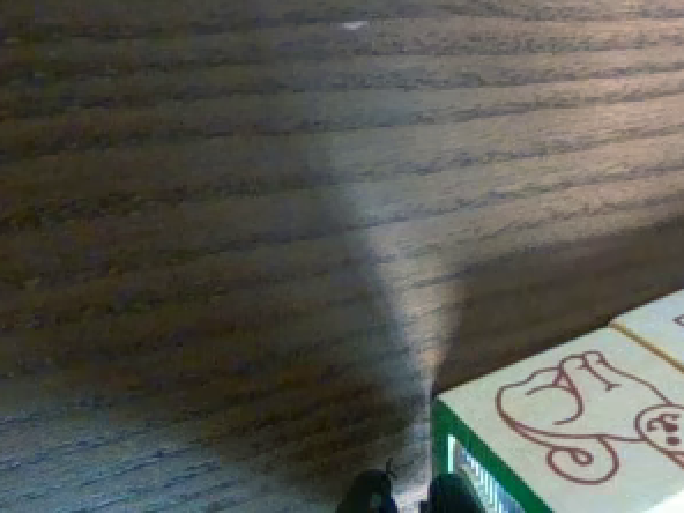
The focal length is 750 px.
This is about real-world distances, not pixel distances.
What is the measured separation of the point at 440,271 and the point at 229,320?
0.084ft

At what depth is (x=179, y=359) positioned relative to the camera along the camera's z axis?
77 mm

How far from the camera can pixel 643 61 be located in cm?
8.9

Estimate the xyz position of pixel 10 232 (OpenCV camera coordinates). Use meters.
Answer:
(-0.027, -0.002, 0.065)

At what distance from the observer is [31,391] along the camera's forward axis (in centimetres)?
7.1

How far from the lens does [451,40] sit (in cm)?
7.6

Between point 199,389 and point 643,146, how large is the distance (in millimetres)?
63

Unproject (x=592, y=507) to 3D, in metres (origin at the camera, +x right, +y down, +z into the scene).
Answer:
(0.026, 0.026, 0.077)

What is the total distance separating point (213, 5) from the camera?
0.211 ft

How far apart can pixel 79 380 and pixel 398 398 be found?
0.04 metres

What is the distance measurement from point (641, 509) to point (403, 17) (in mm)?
56

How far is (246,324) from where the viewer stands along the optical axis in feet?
0.26

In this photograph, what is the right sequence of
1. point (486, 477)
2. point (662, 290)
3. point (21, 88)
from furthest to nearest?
point (662, 290), point (486, 477), point (21, 88)

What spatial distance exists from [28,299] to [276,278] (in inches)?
0.90

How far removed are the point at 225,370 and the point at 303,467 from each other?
0.02m

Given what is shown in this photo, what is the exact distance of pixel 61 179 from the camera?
6.5cm

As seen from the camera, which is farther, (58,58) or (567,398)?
(567,398)

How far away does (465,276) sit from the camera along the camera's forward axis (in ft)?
0.29

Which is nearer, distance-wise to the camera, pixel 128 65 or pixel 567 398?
pixel 128 65

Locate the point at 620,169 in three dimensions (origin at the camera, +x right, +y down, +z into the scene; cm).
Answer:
(3.6, -1.1, 9.5)

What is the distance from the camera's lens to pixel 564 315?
10.2 centimetres

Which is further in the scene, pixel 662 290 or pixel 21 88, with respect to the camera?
pixel 662 290

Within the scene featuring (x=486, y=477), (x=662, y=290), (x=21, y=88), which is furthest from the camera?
(x=662, y=290)
